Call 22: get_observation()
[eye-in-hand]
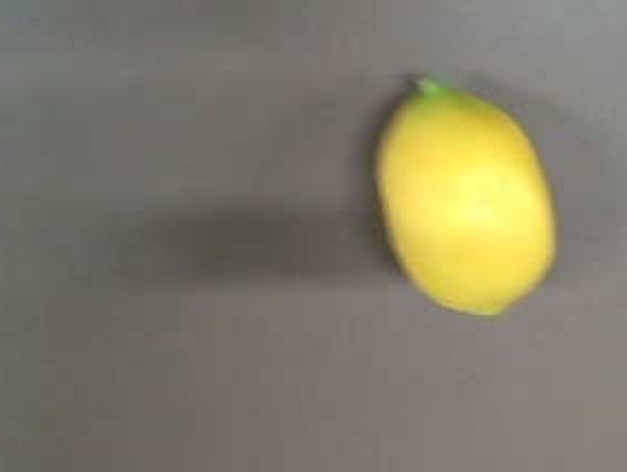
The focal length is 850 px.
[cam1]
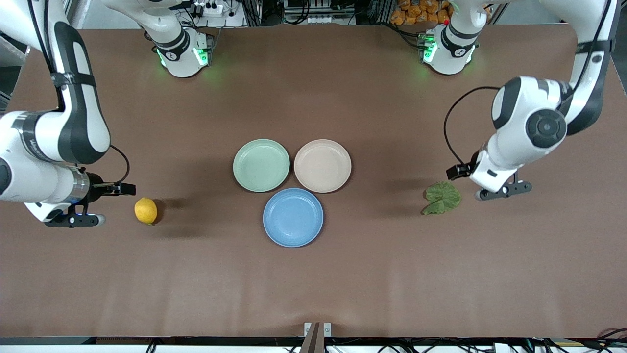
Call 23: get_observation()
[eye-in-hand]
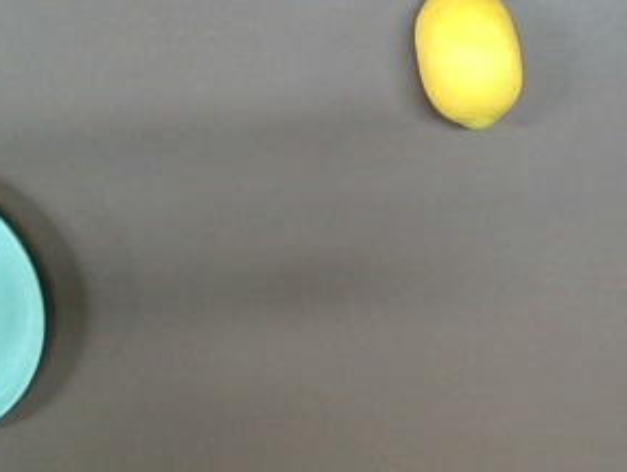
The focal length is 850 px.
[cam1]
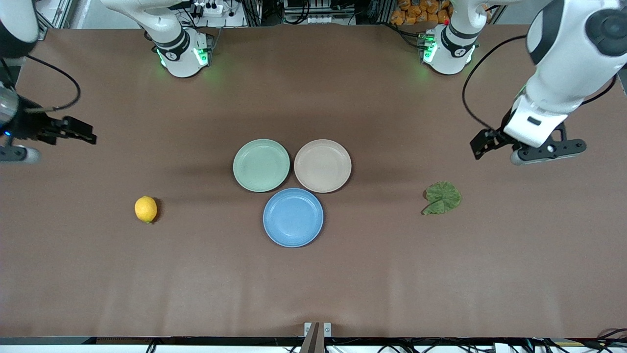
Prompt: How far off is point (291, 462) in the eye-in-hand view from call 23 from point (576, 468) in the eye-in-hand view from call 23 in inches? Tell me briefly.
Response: Approximately 8.0 inches.

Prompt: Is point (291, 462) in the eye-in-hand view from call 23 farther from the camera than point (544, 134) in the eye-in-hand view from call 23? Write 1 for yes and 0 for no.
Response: 1

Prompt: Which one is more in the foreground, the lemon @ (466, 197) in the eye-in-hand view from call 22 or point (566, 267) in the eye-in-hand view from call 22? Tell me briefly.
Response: The lemon @ (466, 197) in the eye-in-hand view from call 22 is the nearer one.

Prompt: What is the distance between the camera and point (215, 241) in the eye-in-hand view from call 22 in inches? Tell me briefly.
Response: 14.5 inches, roughly.

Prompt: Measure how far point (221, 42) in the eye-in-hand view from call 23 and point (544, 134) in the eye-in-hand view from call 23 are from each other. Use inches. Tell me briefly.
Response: That's roughly 8.4 inches.

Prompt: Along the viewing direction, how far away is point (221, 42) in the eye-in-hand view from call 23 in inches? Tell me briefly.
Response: The camera is 21.5 inches from point (221, 42) in the eye-in-hand view from call 23.

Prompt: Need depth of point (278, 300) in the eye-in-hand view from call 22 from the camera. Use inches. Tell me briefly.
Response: It's roughly 14.7 inches from the lens.

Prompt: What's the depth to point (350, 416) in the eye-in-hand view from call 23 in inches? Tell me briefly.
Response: About 23.6 inches.

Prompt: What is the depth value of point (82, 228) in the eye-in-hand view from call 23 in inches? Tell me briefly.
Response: I'd say 23.3 inches.

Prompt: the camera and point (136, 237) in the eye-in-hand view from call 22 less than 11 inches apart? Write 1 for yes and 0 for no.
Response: 0

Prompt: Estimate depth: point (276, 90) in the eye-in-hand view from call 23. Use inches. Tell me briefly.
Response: Roughly 21.6 inches from the viewpoint.

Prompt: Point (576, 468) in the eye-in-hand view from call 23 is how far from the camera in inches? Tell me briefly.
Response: It's about 23.0 inches away.

